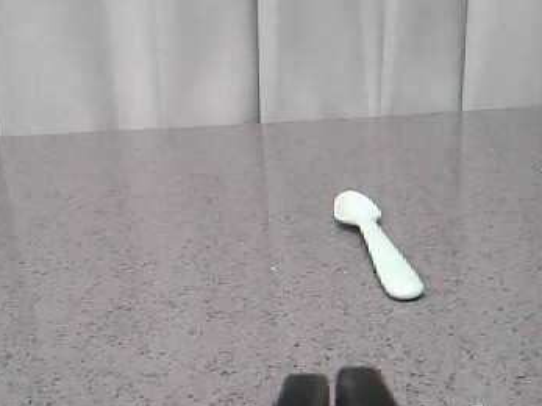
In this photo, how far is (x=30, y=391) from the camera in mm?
366

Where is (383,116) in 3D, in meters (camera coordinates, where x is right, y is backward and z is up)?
(0.125, -0.863, 0.096)

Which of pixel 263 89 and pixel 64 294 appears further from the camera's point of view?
pixel 263 89

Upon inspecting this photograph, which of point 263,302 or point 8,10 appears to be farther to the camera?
point 8,10

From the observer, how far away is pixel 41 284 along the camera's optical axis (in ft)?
1.57

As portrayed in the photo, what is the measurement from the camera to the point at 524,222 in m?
0.54

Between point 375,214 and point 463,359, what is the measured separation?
0.600ft

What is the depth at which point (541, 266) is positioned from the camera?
0.47 m

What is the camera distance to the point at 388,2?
829mm

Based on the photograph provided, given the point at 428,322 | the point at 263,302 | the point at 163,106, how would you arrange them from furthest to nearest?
the point at 163,106 → the point at 263,302 → the point at 428,322

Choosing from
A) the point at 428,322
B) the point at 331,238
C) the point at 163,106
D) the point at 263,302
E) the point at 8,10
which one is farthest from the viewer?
the point at 163,106

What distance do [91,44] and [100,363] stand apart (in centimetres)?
51.2

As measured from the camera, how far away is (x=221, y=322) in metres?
0.42

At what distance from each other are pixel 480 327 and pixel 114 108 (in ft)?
1.82

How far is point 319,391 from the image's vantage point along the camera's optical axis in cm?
11.0

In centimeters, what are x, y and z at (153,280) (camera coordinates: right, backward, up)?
(-7.0, -47.8, -4.7)

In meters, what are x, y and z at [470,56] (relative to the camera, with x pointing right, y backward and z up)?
(0.222, -0.857, 0.162)

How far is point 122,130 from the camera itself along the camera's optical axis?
852 millimetres

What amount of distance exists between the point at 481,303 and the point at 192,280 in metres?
0.17

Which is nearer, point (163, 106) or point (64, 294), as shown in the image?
point (64, 294)

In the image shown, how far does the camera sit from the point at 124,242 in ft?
1.77

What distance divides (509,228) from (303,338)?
0.21 metres

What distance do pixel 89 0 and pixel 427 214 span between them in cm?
44.2
